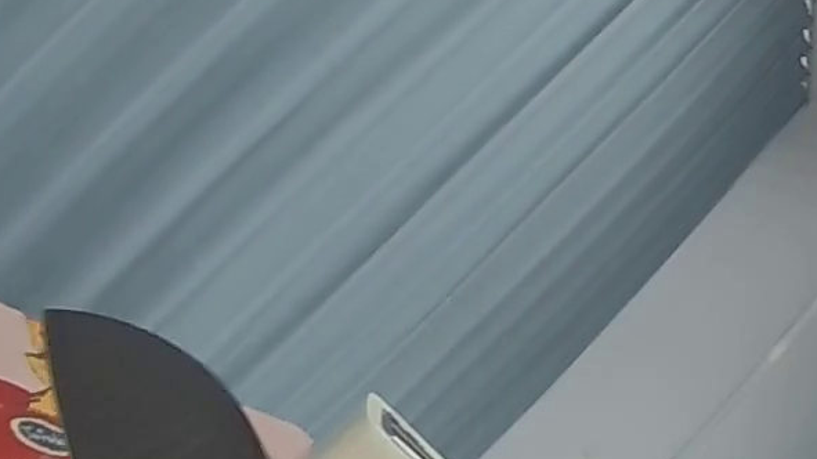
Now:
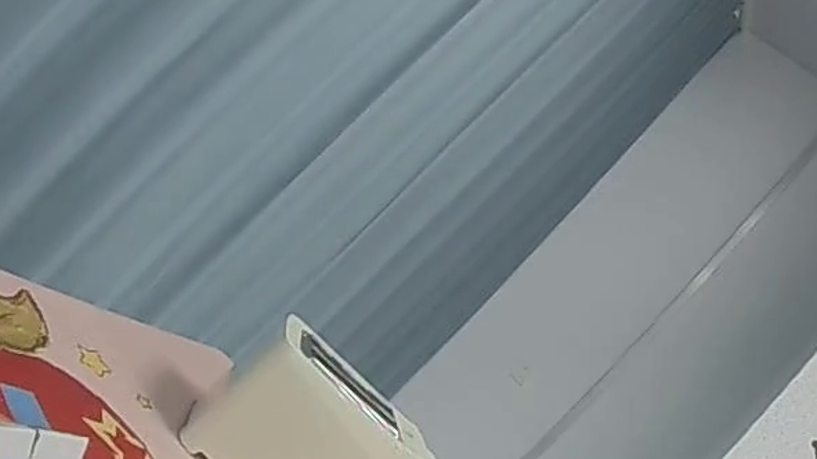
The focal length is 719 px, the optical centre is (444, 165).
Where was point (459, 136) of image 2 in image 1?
[531, 213]
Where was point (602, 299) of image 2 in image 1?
[675, 375]
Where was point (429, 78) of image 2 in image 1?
[501, 157]
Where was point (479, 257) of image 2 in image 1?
[550, 334]
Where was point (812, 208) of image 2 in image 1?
out of view
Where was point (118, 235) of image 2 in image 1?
[197, 310]
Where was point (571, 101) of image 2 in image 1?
[641, 177]
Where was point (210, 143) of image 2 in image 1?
[289, 222]
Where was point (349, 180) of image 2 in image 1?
[422, 258]
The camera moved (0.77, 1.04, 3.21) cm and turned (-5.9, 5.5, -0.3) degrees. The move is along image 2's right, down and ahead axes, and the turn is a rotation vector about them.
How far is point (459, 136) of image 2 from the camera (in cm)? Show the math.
Match in image 1: (531, 213)
Lens distortion: small
With the camera's turn undone = (531, 213) rotated by (5.9, -5.5, 0.3) degrees = (461, 139)
Parallax in y = 139 − 136 = 3 px, too small to triangulate
Estimated depth ≈ 217.7 cm
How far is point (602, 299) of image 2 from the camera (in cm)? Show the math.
Match in image 1: (675, 375)
Lens distortion: too large to triangulate
Estimated depth ≈ 310.0 cm
